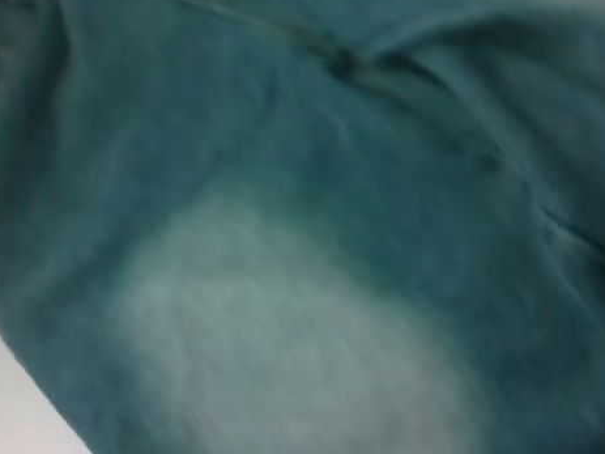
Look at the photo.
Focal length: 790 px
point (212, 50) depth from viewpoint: 36.7 centimeters
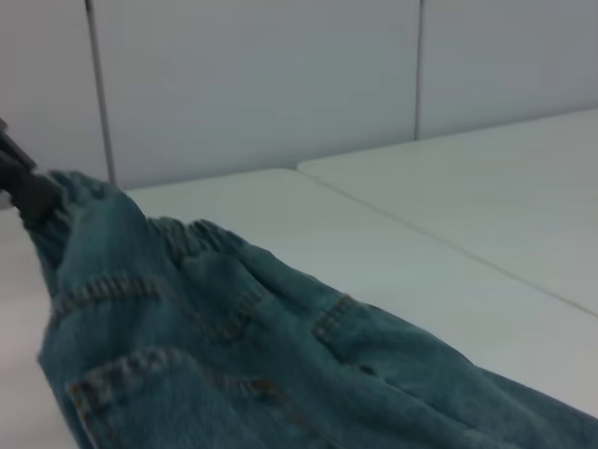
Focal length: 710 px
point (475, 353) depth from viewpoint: 42.7 centimeters
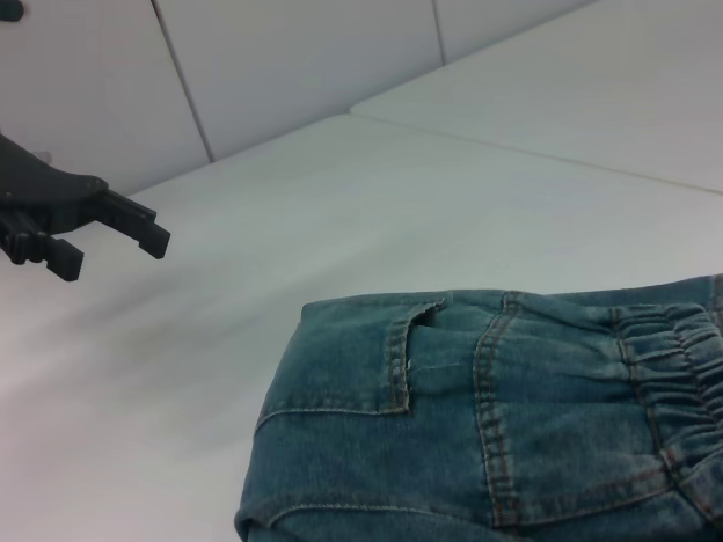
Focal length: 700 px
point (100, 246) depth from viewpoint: 75.1 centimeters
